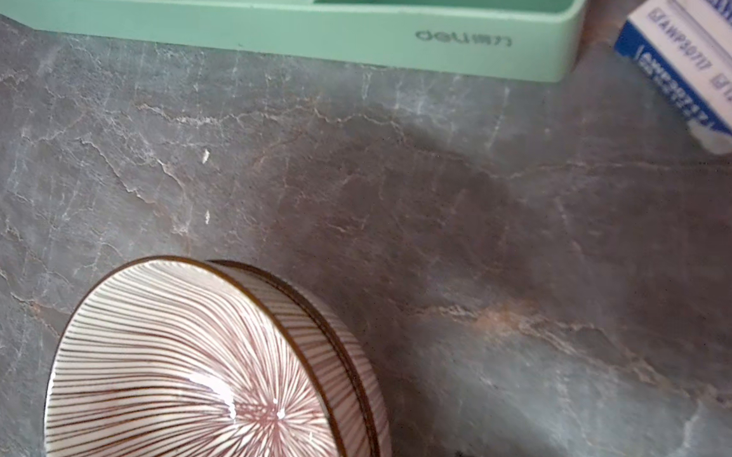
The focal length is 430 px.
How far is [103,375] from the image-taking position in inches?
5.74

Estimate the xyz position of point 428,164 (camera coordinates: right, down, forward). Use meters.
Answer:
(0.024, -0.023, 0.169)

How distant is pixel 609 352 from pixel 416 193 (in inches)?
3.30

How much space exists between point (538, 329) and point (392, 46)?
108 millimetres

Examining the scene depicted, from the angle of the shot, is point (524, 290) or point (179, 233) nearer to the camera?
point (524, 290)

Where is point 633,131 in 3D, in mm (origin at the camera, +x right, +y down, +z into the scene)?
(88, -29, 144)

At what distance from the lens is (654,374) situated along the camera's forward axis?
0.136 metres

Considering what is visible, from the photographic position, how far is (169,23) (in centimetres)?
19.9

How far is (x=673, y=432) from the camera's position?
0.435ft

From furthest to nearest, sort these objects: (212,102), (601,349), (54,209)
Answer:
(54,209) > (212,102) > (601,349)

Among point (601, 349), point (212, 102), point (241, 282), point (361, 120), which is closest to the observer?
point (241, 282)

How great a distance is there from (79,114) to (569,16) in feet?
0.863

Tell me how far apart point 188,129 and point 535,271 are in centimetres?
17.6

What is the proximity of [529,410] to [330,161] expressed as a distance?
11.8 cm

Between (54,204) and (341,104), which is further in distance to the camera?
(54,204)

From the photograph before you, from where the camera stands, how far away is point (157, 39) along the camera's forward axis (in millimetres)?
227

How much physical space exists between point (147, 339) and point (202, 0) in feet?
0.396

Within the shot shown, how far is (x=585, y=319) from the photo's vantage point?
14.4 cm

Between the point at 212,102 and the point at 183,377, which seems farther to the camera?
the point at 212,102

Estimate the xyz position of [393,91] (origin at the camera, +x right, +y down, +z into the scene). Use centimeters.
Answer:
(1.1, -5.2, 17.7)

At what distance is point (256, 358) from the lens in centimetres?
15.2

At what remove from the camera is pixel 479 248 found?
0.522 feet

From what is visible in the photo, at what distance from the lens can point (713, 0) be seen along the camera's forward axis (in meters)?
0.126
